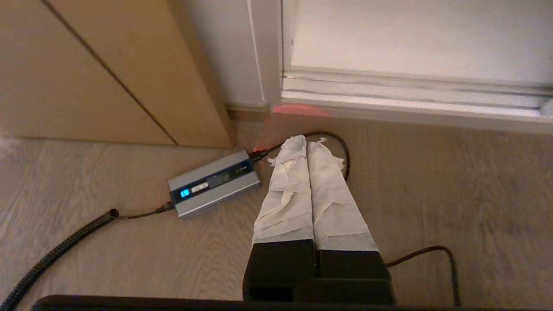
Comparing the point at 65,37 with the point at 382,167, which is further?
the point at 382,167

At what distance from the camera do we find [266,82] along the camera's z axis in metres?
0.667

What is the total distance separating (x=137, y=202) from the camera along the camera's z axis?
0.720m

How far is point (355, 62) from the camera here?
2.502 ft

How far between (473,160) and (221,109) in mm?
667

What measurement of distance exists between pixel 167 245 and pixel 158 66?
435 mm

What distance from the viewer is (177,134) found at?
68.7 cm

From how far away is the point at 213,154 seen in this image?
761mm

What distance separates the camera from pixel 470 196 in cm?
70.7

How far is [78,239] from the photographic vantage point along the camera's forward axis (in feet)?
2.220

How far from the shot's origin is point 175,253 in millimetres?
676

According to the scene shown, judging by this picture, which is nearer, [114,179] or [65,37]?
[65,37]

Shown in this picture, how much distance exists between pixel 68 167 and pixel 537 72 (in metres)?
1.282

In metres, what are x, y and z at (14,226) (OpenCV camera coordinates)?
(-0.662, 0.173, 0.710)

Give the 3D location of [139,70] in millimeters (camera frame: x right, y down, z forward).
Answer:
(-225, -146, 463)

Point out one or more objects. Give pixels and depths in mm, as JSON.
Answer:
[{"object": "blue display", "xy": [185, 193], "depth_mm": 671}, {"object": "wooden floor", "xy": [453, 185], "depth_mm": 717}]

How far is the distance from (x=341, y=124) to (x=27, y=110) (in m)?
0.755
